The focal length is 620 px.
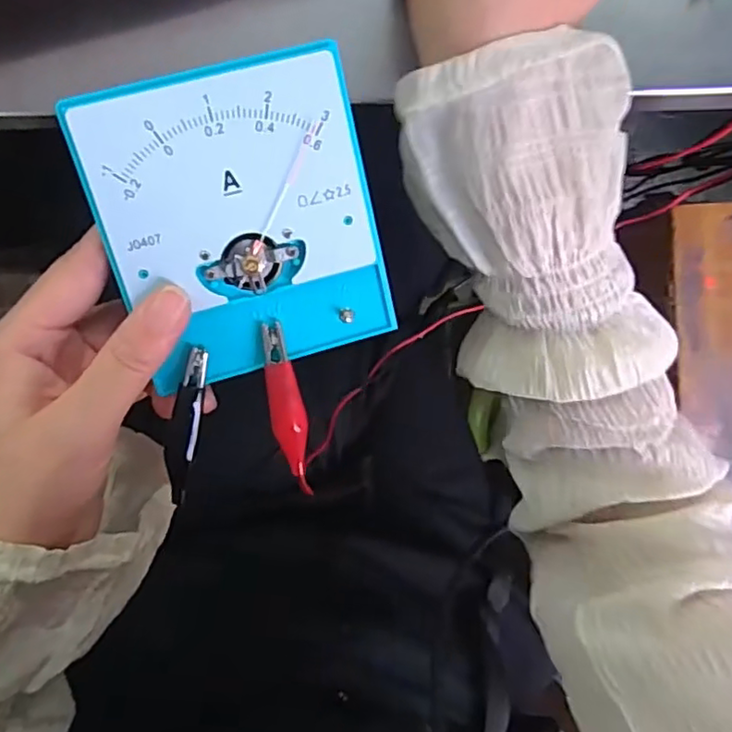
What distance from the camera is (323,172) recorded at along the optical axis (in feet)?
0.715

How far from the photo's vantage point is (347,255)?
9.16 inches

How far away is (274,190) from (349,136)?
0.112 ft

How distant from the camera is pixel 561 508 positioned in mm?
290

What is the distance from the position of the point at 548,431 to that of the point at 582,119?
5.24 inches

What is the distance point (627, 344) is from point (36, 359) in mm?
229

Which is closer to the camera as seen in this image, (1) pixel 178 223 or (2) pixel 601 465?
(1) pixel 178 223

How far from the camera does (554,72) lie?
0.221m

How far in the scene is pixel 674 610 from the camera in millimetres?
254

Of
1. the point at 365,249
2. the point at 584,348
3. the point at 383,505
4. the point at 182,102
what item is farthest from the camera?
the point at 383,505

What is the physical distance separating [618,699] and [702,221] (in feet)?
0.951

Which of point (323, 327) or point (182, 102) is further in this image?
point (323, 327)

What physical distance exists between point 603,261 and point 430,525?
264 millimetres

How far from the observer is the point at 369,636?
1.259 feet

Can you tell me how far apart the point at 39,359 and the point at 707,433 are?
400 mm

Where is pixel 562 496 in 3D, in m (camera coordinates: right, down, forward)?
(0.087, 0.056, 0.289)

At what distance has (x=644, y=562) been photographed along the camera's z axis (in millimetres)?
271

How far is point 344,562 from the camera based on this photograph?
40.5cm

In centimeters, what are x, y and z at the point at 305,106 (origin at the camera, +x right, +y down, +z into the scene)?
(-2.2, -9.2, 20.6)

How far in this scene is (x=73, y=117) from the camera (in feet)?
0.627

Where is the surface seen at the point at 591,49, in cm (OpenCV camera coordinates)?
(8.6, -12.1, 22.3)

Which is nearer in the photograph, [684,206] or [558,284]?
[558,284]

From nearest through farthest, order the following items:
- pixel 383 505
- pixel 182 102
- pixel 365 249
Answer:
pixel 182 102
pixel 365 249
pixel 383 505
